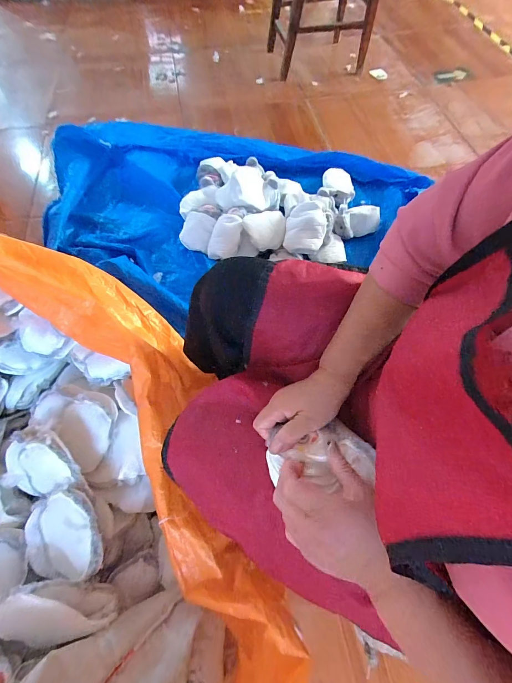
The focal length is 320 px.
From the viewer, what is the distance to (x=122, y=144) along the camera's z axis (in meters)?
1.140

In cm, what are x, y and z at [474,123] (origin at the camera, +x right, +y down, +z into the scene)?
(96.5, -96.3, 140.5)

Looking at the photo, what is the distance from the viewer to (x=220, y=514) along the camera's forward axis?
0.439 metres

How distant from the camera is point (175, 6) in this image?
5.584ft

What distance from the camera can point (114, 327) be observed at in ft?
1.831

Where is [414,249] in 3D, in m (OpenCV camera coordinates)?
(0.165, -0.096, 0.331)

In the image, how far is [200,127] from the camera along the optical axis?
1.728m

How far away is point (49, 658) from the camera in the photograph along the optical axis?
0.444 m

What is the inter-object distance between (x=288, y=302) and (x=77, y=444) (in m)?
0.473

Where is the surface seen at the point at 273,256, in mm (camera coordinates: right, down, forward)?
(55, -268, 1008)

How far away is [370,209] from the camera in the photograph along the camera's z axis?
1.044 metres

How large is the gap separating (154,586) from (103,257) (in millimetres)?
897

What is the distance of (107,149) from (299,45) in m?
1.012

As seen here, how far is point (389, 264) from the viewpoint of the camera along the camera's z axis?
1.178ft

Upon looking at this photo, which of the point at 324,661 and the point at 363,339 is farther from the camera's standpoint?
the point at 324,661

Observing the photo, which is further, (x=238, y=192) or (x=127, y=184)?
(x=127, y=184)

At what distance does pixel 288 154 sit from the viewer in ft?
3.951

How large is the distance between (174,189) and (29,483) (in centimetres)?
101.3

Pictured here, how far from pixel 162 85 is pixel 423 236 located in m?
1.846

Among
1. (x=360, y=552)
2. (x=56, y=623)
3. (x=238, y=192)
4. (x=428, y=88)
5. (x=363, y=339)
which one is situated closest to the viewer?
(x=360, y=552)

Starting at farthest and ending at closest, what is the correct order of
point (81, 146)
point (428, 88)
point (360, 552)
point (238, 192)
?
point (428, 88) → point (81, 146) → point (238, 192) → point (360, 552)

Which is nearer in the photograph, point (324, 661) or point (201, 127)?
point (324, 661)

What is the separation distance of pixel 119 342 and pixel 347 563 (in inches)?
18.26
